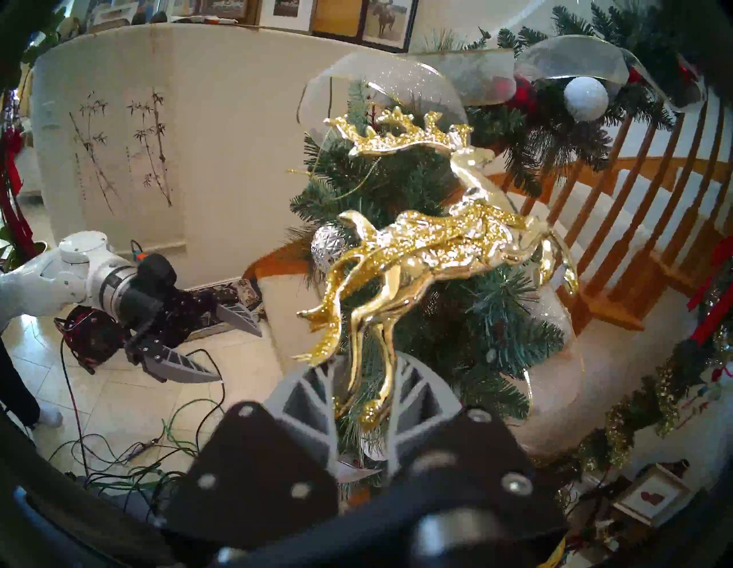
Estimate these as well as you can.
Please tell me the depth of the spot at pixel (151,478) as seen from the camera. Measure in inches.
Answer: Its depth is about 34.0 inches.
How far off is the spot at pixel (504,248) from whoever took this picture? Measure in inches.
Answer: That's 4.5 inches.
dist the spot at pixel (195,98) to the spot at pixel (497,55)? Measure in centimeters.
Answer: My estimate is 134.4 centimeters.
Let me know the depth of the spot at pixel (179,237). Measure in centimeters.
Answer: The spot at pixel (179,237) sits about 143.1 centimeters away.
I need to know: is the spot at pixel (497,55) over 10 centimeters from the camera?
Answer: Yep
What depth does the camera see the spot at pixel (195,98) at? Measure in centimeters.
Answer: I'd say 109.5 centimeters.
